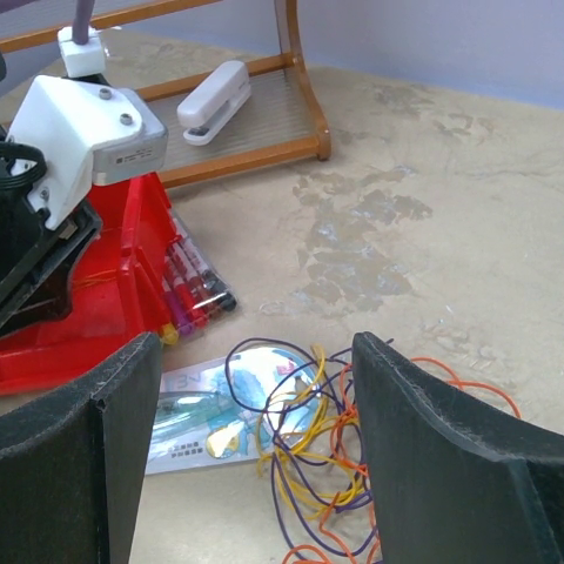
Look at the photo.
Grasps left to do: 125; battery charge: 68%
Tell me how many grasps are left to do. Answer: There are 125 grasps left to do.
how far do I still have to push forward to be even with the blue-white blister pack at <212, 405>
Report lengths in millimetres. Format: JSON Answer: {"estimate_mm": 74}
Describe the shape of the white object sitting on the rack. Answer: long and narrow with rounded ends
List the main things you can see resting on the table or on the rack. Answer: red bin, pens, flat pack, tangled cords, wooden-framed rack, white stapler-like object
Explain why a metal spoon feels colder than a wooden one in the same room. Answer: Metal conducts heat away from your hand faster than wood does.
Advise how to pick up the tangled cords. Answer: pinch the bunch gently, lift slowly
